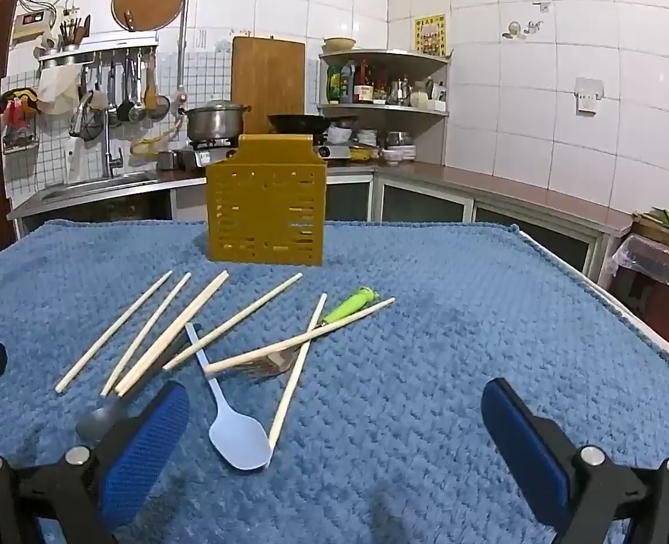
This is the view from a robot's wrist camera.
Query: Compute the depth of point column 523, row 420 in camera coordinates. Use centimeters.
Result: 7.7 cm
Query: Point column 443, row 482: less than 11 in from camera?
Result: Yes
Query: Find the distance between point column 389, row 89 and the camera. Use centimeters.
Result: 178.4 cm
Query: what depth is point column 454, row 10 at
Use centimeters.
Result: 153.8 cm
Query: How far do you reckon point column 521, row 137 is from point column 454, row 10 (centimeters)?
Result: 87.5 cm
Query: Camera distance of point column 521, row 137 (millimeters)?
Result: 1481 mm
